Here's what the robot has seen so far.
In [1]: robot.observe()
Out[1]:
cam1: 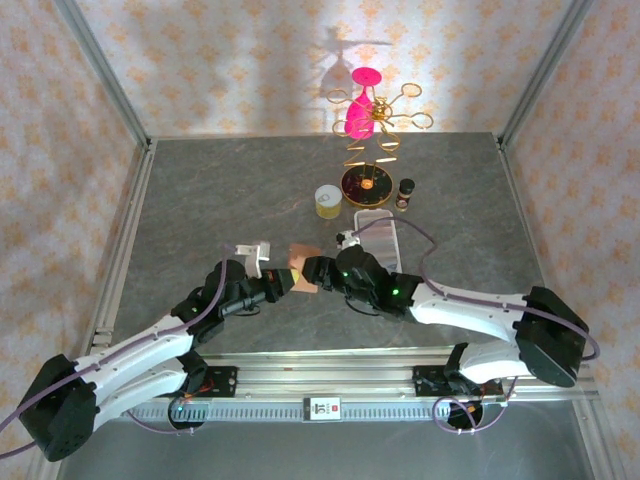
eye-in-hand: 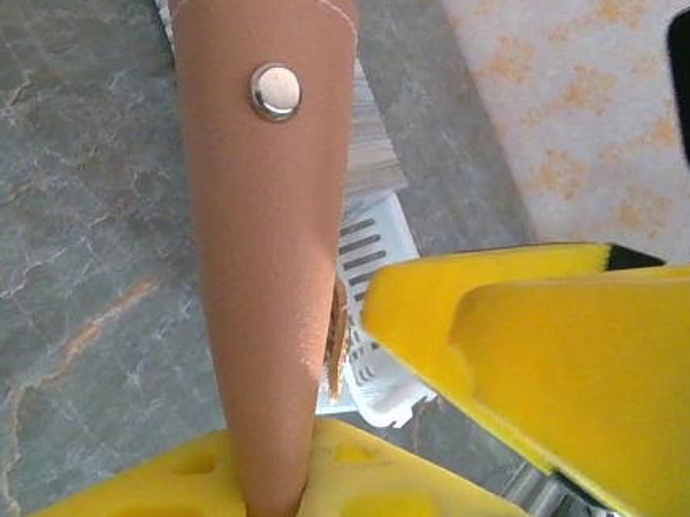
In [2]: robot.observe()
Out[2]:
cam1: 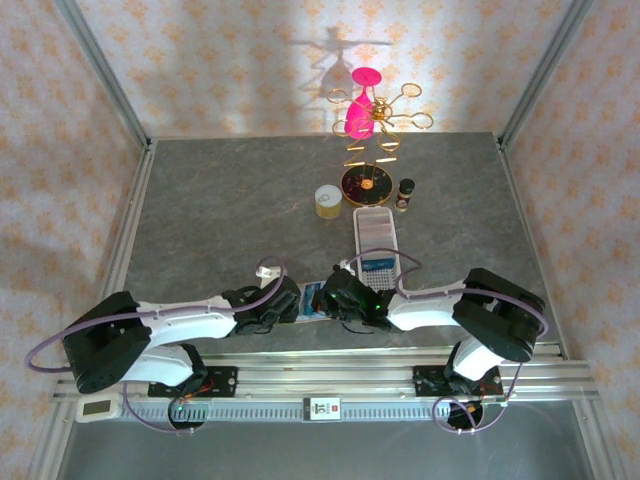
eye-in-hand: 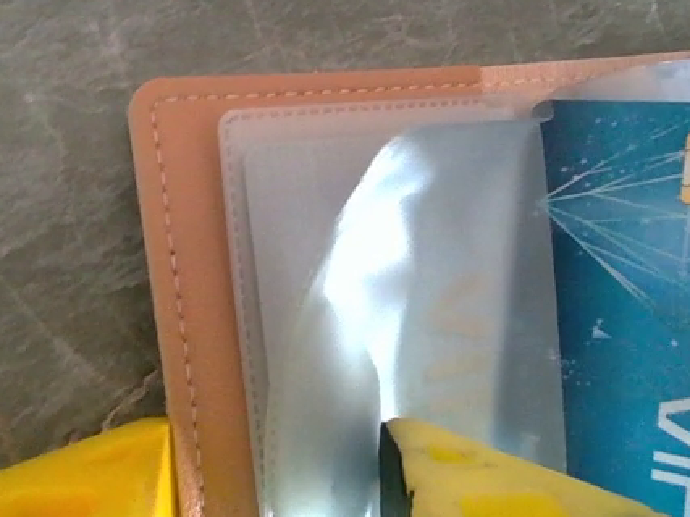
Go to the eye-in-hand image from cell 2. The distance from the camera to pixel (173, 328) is 9.0 centimeters.
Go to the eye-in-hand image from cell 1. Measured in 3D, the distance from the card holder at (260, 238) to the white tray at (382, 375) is 24.4 centimeters.
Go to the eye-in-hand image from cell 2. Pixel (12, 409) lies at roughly 8.6 centimeters from the camera.
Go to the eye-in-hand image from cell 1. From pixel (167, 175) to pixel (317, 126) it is 22.4 centimeters.
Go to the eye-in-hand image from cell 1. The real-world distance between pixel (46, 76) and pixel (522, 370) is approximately 22.8 centimeters.
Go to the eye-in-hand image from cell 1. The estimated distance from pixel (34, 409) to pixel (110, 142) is 11.6 centimeters.
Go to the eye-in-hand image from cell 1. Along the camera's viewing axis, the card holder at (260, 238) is 7.0 centimeters out.
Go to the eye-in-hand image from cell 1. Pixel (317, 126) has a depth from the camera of 7.3 centimeters.
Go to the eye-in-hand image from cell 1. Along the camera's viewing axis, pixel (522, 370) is 9.0 centimeters out.
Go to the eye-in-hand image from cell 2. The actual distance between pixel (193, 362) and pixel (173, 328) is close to 0.6 centimeters.
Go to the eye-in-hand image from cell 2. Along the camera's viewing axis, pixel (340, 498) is 9.6 centimeters out.
